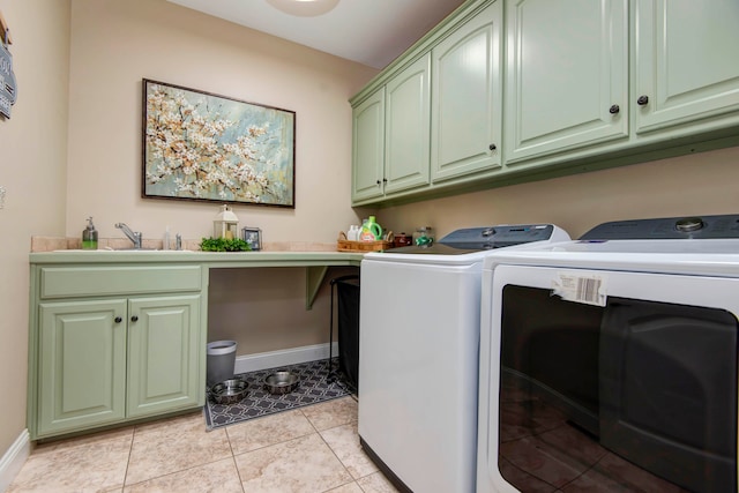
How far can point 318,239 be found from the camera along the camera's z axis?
2801 mm

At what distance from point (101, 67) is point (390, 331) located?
92.5 inches

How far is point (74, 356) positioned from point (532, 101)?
2.38 metres

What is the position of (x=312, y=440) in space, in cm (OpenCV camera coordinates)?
(-28, 96, 165)

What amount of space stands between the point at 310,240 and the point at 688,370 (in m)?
2.42

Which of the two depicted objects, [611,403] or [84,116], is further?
[84,116]

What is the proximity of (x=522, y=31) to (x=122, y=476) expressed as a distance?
256cm

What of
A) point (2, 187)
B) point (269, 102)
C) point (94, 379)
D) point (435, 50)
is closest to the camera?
point (2, 187)

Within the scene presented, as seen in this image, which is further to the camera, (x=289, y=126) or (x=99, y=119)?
(x=289, y=126)

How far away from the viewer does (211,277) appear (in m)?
2.41

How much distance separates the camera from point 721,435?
0.56m

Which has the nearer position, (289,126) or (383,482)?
(383,482)

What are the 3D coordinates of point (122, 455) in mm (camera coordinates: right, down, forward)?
(-1110, 941, 1511)

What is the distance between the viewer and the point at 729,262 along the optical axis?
0.56m

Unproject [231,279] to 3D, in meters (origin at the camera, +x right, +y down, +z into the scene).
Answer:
(-1.02, 0.25, 2.48)

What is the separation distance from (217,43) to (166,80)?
0.46 meters

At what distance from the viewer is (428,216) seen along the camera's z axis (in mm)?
2516

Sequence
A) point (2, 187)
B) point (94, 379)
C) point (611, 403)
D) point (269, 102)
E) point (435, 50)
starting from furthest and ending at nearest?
1. point (269, 102)
2. point (435, 50)
3. point (94, 379)
4. point (2, 187)
5. point (611, 403)

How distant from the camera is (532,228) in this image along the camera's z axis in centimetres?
149

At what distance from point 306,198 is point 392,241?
0.80 m

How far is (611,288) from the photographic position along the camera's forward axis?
0.70 metres

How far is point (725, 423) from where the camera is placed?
55 cm

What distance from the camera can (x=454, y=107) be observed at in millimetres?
1877
